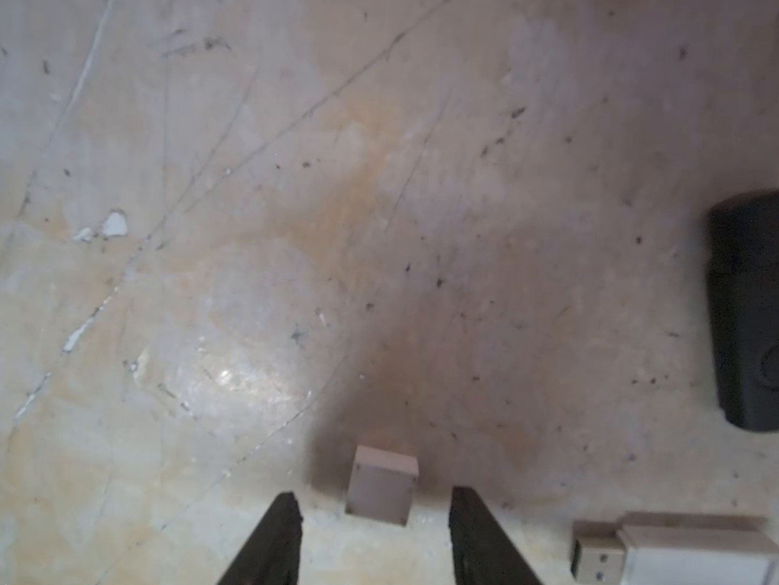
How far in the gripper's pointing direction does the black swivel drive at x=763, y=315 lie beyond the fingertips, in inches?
Around 0.5 inches.
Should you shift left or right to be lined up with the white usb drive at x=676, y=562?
Right.
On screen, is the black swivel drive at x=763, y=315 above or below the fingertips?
Above.
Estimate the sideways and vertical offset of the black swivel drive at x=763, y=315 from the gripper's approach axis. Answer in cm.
Right 9.1 centimetres, up 5.0 centimetres.
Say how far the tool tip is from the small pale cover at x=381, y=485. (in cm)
Around 0.9 centimetres.
